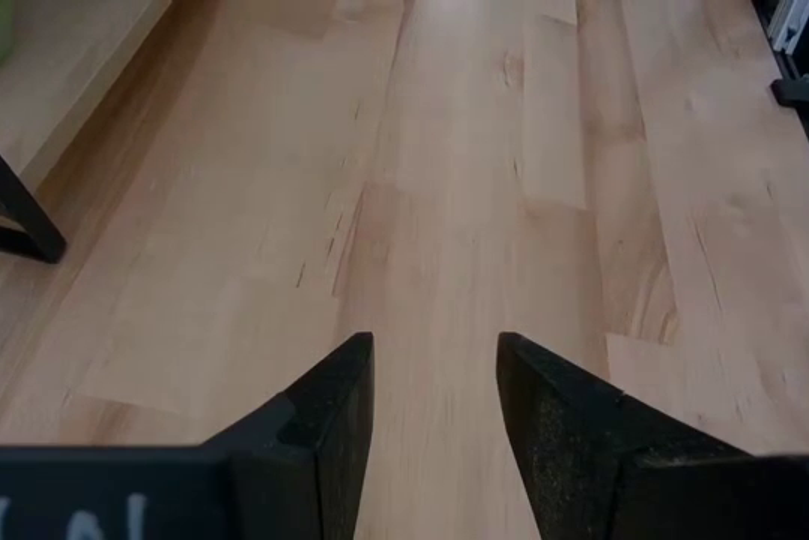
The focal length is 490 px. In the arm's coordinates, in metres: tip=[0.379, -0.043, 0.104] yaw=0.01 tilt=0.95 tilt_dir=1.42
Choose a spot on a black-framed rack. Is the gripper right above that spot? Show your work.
Black-framed rack: at (33, 240)
Where the gripper would land: (366, 465)
Gap right in the image ≈ -0.142 m
Gap up in the image ≈ 0.072 m
Image right, in the arm's axes = (cos(yaw), sin(yaw)) = (cos(0.01), sin(0.01)) = (1.000, 0.010)
Image up, in the arm's axes = (-sin(yaw), cos(yaw)) = (-0.010, 1.000)
Move = gap right × image right + gap up × image up = -0.142 × (1.000, 0.010) + 0.072 × (-0.010, 1.000) = (-0.143, 0.071) m
New position = tip + move = (0.379, -0.043) + (-0.143, 0.071) = (0.236, 0.028) m
Distance to move = √((-0.143)² + 0.071²) = 0.160 m
Lined up (within 0.02 m)? 0.160 ≥ 0.02, so no
